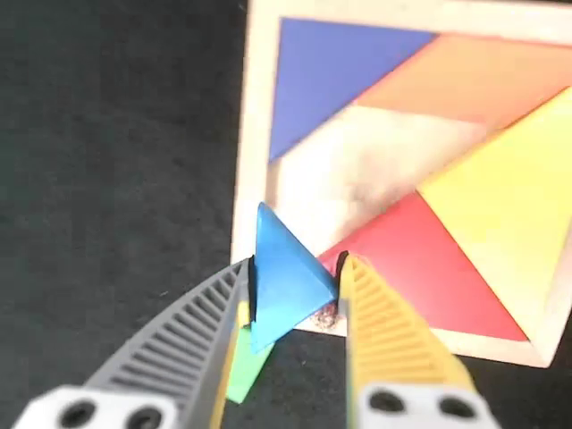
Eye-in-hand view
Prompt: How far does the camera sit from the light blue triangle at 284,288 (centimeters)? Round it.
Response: 12cm

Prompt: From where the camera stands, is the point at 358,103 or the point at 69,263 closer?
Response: the point at 358,103

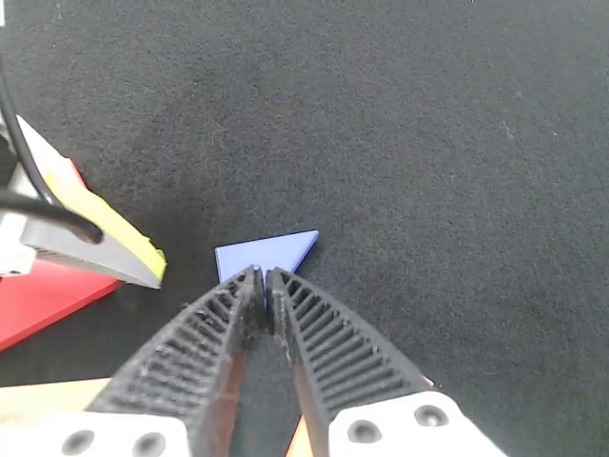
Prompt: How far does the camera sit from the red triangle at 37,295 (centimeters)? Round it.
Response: 18cm

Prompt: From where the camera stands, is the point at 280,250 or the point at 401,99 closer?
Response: the point at 280,250

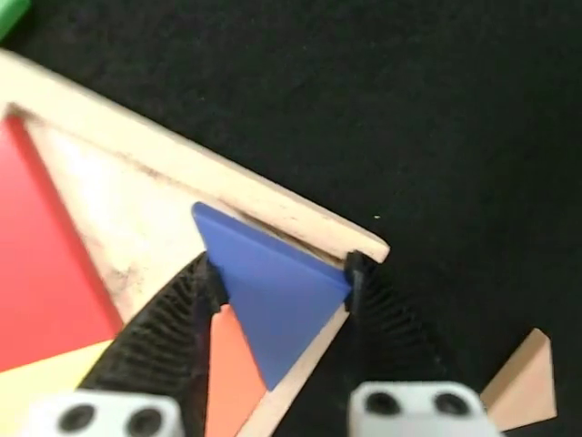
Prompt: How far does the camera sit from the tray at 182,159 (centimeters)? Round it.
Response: 12cm

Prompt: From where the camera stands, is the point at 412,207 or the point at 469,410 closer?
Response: the point at 469,410

